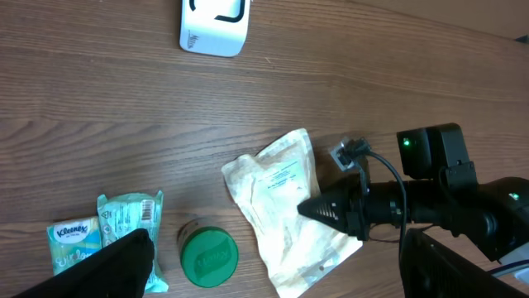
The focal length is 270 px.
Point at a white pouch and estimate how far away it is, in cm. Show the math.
Location: (270, 178)
Edge pixels: (261, 151), (323, 276)
Apparent size = sqrt((323 - 261)**2 + (276 - 151)**2) = 140 px
Actual size ~ 22.4 cm
Depth = focal length * actual size / apparent size = 270 * 22.4 / 140 = 43.2 cm
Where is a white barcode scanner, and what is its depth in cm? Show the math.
Location: (213, 30)
Edge pixels: (182, 24), (247, 29)
Apparent size = sqrt((247 - 182)**2 + (29 - 24)**2) = 65 px
Actual size ~ 8.6 cm
Depth = focal length * actual size / apparent size = 270 * 8.6 / 65 = 35.7 cm
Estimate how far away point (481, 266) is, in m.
0.590
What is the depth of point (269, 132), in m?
0.436
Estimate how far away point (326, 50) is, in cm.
48.8
